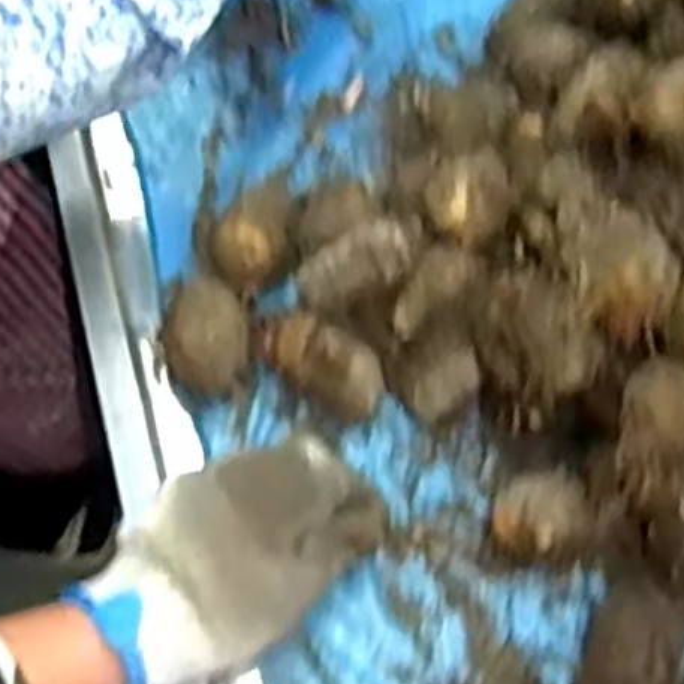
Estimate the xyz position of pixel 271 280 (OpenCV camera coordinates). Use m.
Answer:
(-0.037, -0.033, 0.575)

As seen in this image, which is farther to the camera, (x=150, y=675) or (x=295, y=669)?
(x=295, y=669)

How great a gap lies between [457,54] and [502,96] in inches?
2.74

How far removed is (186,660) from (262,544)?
0.056 m

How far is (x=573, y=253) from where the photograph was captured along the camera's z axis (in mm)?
451

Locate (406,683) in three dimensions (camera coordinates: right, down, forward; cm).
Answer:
(3.0, 16.0, 51.5)

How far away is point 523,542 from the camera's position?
51.2cm

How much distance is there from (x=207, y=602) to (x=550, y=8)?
1.246 ft

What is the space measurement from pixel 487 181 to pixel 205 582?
233 millimetres

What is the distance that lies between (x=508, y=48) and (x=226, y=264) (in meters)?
0.204

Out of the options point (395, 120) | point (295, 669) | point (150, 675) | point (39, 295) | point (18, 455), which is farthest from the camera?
point (18, 455)

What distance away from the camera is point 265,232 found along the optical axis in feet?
1.854

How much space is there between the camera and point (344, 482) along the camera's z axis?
49.4 centimetres

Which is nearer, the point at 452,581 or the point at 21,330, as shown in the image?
the point at 452,581

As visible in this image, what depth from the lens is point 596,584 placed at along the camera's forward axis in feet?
1.744

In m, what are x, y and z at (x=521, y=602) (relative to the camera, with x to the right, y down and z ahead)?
(0.087, 0.126, 0.530)

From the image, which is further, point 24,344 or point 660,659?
point 24,344

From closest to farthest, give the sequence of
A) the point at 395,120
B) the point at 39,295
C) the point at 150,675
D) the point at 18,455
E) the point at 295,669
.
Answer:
the point at 150,675 → the point at 295,669 → the point at 395,120 → the point at 39,295 → the point at 18,455

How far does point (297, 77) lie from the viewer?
0.640 metres

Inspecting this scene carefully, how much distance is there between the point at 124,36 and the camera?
18.60 inches

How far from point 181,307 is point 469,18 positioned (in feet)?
0.889

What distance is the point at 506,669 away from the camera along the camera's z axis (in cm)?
51.7

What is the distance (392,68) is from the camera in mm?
647
